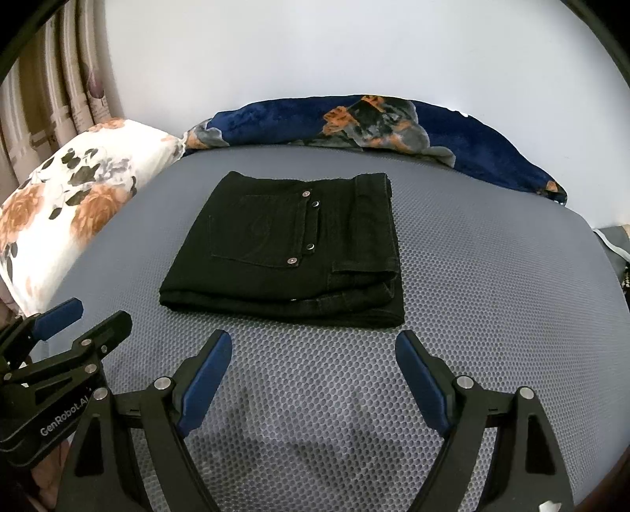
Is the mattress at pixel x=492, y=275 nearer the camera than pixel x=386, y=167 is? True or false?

true

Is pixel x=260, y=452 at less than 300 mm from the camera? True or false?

true

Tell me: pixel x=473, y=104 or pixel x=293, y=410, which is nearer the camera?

pixel x=293, y=410

